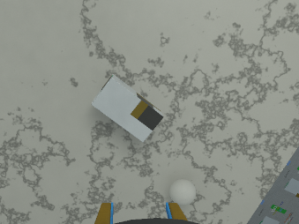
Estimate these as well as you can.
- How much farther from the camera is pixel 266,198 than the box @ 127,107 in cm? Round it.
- approx. 112 cm
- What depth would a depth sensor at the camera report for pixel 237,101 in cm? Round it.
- approx. 51 cm
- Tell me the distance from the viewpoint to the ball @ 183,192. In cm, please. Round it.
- approx. 49 cm
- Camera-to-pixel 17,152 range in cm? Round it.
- approx. 49 cm
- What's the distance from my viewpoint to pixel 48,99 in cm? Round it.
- approx. 48 cm
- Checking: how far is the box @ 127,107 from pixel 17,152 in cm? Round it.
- approx. 21 cm
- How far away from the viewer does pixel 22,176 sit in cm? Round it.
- approx. 50 cm
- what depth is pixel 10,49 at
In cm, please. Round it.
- approx. 46 cm
